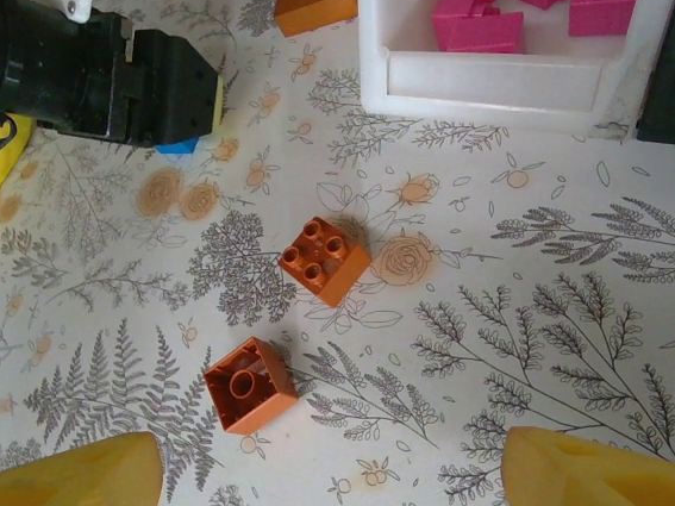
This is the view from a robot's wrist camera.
The orange-brown lego at (324, 260) less wide than 8 centimetres? Write 1 for yes and 0 for no.
1
Depth comparison between the orange-brown lego at (324, 260) and the white container at (575, 86): which is farther?
the orange-brown lego
In the actual world, the white container at (575, 86) is how far from the orange-brown lego at (324, 260)?
12.5 centimetres
